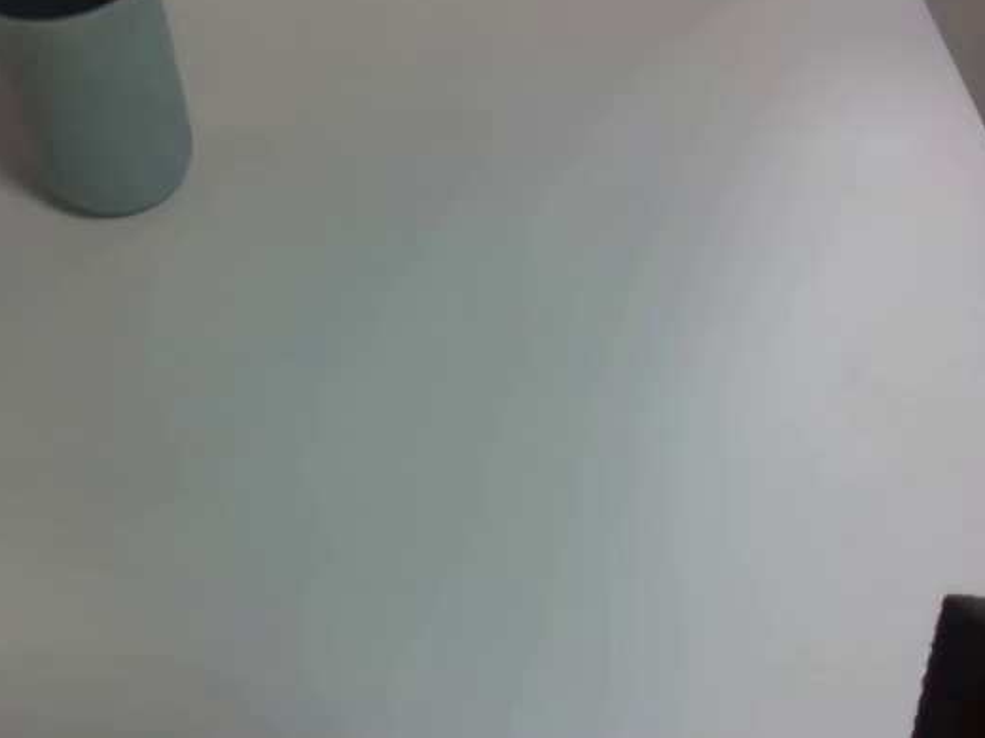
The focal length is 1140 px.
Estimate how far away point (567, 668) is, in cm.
34.8
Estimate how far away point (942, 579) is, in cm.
36.4
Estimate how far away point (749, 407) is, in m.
0.408
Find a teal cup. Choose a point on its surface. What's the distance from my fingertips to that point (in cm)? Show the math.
Where the fingertips would meet: at (456, 727), depth: about 12.0 cm
Teal cup: at (78, 40), depth: about 39.0 cm
Ahead = object depth - fingertip depth = 39.0 - 12.0 = 27.0 cm
Right of the fingertips: about -11.8 cm
Down from the fingertips: about -16.4 cm
Distance = sqrt(ahead^2 + right^2 + down^2) = sqrt(27.0^2 + (-11.8)^2 + (-16.4)^2) = 33.7 cm
